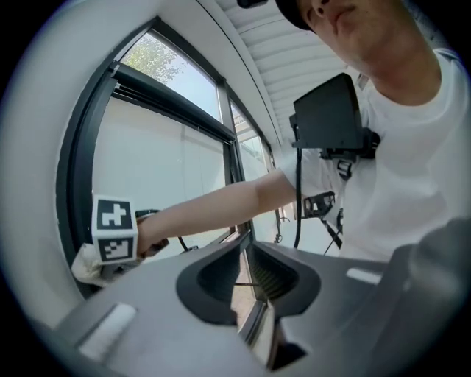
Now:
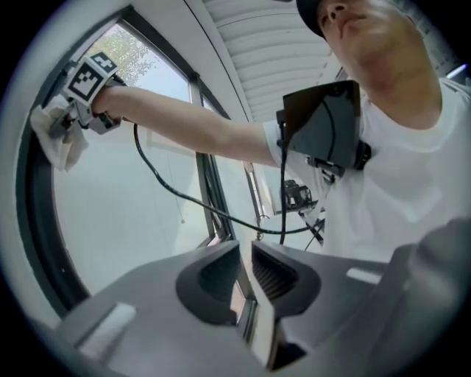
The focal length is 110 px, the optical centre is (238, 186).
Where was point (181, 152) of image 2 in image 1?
[210, 147]
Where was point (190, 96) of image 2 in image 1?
[218, 100]
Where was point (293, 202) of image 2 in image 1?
[315, 208]
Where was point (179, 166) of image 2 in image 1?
[207, 161]
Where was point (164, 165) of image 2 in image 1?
[194, 158]
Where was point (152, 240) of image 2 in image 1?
hidden
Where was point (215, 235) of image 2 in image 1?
[235, 230]
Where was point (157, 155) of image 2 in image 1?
[189, 149]
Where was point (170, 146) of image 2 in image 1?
[200, 143]
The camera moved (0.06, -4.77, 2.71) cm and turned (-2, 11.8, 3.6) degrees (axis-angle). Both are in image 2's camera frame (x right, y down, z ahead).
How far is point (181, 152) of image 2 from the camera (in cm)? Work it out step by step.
Same point in image 1: (210, 147)
Lens distortion: too large to triangulate
Estimated depth ≈ 60.7 cm
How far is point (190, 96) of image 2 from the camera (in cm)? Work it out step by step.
Same point in image 1: (218, 100)
Lens distortion: too large to triangulate
Estimated depth ≈ 77.1 cm
